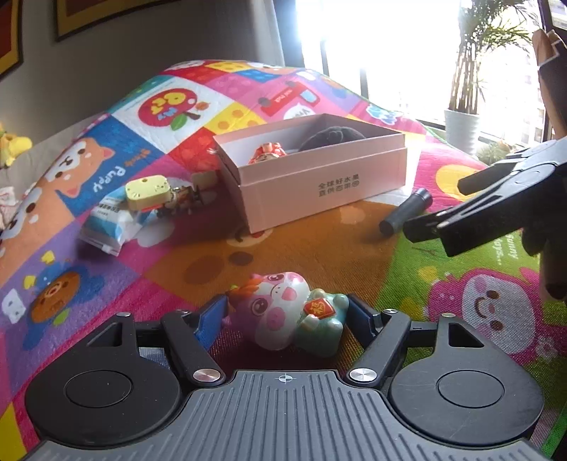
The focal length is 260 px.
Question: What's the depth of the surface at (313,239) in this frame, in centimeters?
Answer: 23.8 cm

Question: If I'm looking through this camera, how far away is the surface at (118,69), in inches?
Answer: 36.1 in

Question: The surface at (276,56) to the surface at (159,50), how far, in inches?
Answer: 27.8 in

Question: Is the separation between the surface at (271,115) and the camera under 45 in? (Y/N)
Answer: Y

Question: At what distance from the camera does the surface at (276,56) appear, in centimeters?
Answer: 75.2 cm

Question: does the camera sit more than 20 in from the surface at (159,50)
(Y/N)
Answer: Y

